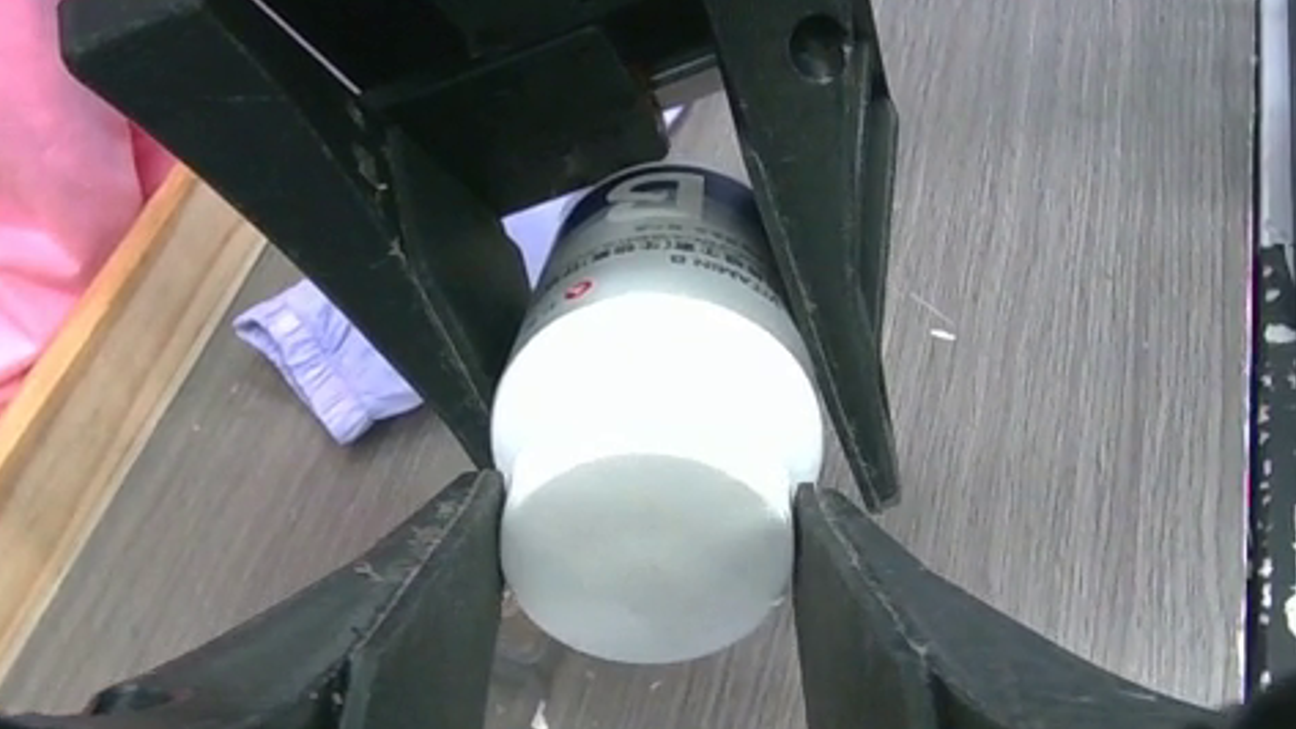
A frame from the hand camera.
the bottle - width ... 4.7 centimetres
camera depth of the bottle ... 13.5 centimetres
